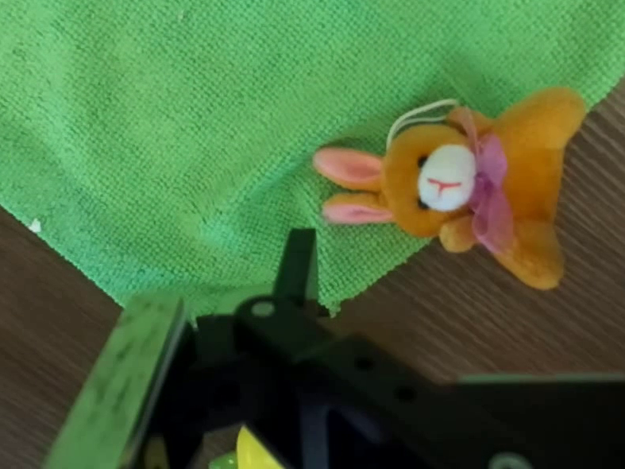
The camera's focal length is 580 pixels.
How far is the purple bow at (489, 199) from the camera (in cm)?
17.5
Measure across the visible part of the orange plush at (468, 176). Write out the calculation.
True span ≈ 8.2 cm
Opposite edges: (315, 156), (559, 189)
Apparent span = √((559 - 315)² + (189 - 156)²) = 246 px
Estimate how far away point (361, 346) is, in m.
0.095
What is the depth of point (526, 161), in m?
0.178
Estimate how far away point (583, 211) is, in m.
0.211
